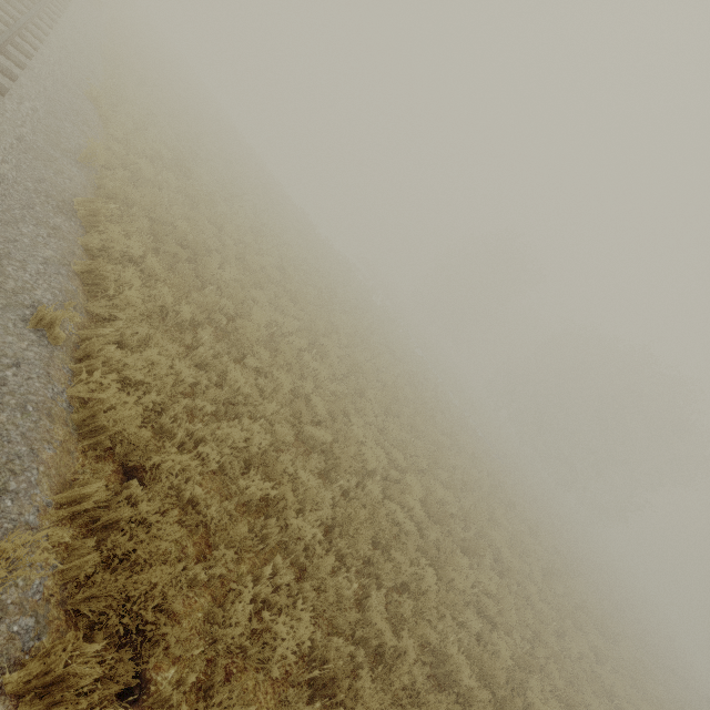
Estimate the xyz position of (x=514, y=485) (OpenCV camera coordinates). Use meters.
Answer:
(10.73, 8.79, 23.94)

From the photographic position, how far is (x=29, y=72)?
317 inches

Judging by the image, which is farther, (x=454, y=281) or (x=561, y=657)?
(x=454, y=281)

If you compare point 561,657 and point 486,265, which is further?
point 486,265

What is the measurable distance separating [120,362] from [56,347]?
0.77 meters

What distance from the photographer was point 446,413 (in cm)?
2141

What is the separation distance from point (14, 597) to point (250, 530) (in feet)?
9.36

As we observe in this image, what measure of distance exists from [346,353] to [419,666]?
10373 mm

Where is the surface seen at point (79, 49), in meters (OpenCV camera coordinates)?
(-9.77, -10.84, 12.59)

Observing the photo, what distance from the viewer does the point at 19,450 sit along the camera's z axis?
3.26 m

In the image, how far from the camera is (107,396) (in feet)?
13.9

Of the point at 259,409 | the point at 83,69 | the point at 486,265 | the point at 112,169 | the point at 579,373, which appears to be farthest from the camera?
the point at 486,265

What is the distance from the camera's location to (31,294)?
14.6 ft

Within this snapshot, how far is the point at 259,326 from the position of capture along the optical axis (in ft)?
30.7

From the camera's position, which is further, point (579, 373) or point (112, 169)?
point (579, 373)

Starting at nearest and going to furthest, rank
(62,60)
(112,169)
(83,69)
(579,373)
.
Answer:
1. (112,169)
2. (62,60)
3. (83,69)
4. (579,373)

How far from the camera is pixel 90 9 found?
18625 millimetres

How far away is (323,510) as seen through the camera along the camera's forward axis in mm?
6473
